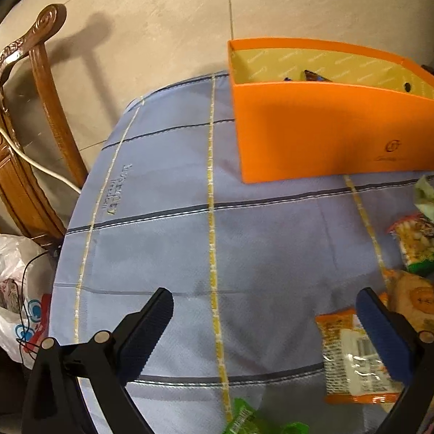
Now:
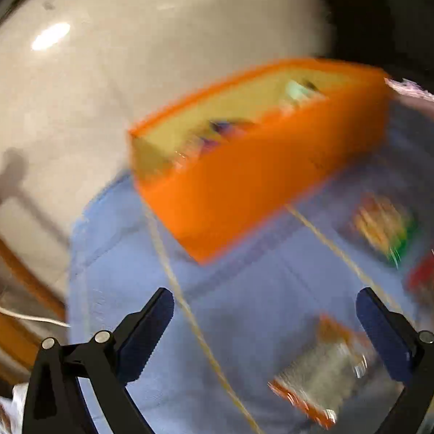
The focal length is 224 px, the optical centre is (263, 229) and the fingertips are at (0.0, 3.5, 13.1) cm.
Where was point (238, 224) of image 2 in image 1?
[294, 166]
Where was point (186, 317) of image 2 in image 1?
[207, 221]
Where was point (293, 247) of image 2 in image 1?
[336, 213]
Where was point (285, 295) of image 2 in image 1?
[311, 250]
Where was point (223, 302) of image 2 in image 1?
[250, 222]
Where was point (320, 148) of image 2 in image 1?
[397, 141]
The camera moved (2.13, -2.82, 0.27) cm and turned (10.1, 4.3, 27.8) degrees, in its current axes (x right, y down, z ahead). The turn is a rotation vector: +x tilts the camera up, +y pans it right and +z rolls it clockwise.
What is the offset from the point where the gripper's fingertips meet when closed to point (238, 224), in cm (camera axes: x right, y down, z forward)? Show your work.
Match in image 1: (294, 166)
Lens distortion: too large to triangulate
Depth by eye ≈ 23.8 cm
Right of the camera = (x − centre x) × depth / focal length = (238 − 263) × 23.8 / 224 = -2.7 cm
Down from the camera = (y − centre y) × depth / focal length = (224 − 229) × 23.8 / 224 = -0.5 cm
From the fingertips = (right, down, depth) − fingertips = (-2.7, -0.5, 23.8) − (0.0, 3.5, 13.1) = (-2.7, -4.0, 10.7) cm
Between the fingers? no
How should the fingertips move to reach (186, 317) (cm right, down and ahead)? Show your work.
Match in image 1: (207, 221)
Lens distortion: too large to triangulate
Depth by eye ≈ 21.4 cm
Right of the camera ≈ -8.2 cm
Down from the camera ≈ 9.3 cm
From the fingertips = (right, down, depth) − fingertips = (-8.2, 9.3, 21.4) − (0.0, 3.5, 13.1) = (-8.2, 5.8, 8.3) cm
Between the fingers? no
